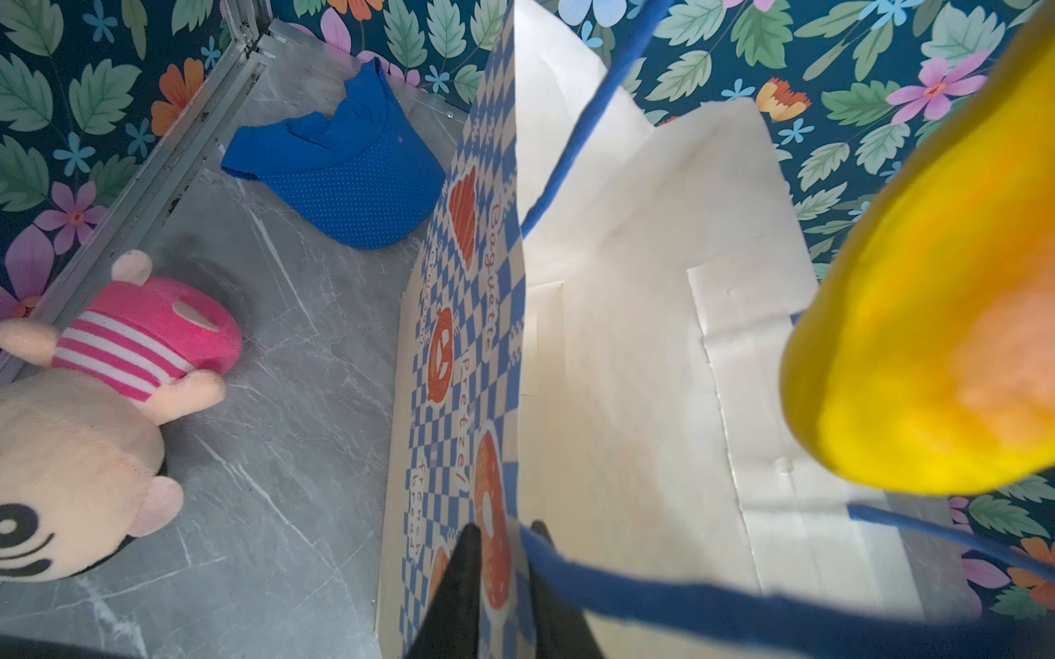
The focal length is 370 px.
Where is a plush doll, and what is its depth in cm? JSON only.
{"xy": [140, 358], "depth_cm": 23.8}
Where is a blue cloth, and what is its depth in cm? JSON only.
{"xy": [349, 168], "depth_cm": 35.9}
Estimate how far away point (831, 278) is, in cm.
7.8
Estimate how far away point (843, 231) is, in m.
0.560
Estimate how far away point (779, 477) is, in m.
0.156
